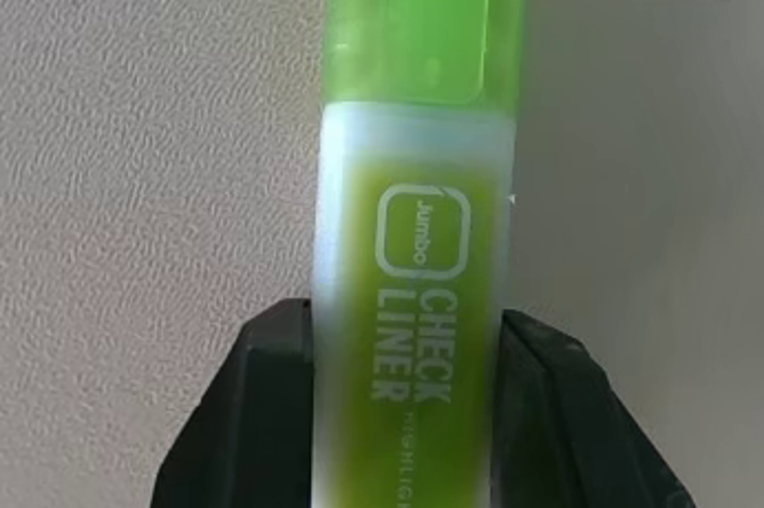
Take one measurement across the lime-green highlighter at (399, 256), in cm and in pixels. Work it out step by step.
Physical size ≈ 2.2 cm
Endpoints: (317, 252), (504, 262)
Size in the image = √((504 − 317)² + (262 − 252)²) = 187 px
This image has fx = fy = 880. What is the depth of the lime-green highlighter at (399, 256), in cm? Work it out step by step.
Depth = focal length × physical size / size in the image = 880 × 2.2 / 187 = 10.4 cm
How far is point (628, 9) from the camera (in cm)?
12.1
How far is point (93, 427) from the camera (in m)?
0.116
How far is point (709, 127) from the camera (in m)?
0.123
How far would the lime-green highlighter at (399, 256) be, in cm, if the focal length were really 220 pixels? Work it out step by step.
Depth = focal length × physical size / size in the image = 220 × 2.2 / 187 = 2.6 cm
